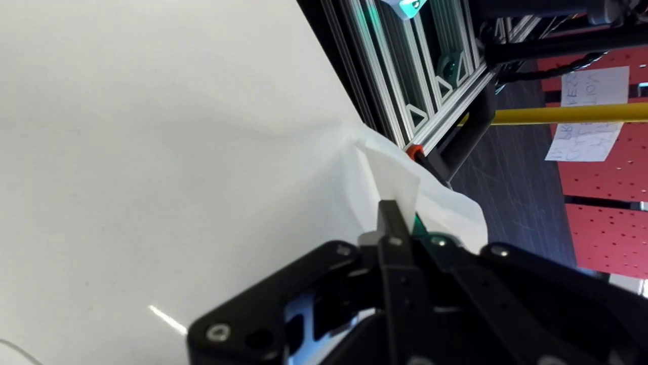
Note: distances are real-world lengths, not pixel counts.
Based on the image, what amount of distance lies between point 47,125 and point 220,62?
87 millimetres

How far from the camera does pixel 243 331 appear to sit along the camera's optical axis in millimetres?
86

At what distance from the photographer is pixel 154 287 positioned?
0.618 ft

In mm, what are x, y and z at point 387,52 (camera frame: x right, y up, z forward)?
(65, 141, 398)

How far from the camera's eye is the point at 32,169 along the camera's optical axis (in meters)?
0.151

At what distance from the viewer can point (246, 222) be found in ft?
0.734

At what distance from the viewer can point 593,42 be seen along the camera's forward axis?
492 mm

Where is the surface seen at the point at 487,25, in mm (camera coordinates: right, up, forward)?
(247, 244, 574)

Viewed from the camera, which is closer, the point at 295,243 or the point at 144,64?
the point at 144,64

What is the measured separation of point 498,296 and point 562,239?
177.80 inches

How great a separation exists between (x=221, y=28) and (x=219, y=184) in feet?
0.279

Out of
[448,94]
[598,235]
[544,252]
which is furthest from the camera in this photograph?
[598,235]

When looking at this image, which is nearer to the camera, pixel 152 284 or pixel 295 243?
pixel 152 284

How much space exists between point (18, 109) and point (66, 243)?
57 millimetres

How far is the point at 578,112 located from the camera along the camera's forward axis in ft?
4.309

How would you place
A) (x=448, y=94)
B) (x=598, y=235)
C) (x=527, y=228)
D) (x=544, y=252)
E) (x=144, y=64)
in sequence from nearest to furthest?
(x=144, y=64) < (x=448, y=94) < (x=527, y=228) < (x=544, y=252) < (x=598, y=235)

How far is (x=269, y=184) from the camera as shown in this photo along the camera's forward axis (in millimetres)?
233

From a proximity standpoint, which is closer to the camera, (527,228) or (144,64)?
(144,64)

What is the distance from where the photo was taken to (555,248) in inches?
146.71

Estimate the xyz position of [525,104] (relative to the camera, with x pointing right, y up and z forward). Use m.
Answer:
(1.550, 0.617, 2.898)

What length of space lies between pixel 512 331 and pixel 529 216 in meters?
3.491

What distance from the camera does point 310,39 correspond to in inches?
9.73

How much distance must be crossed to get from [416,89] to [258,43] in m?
0.280
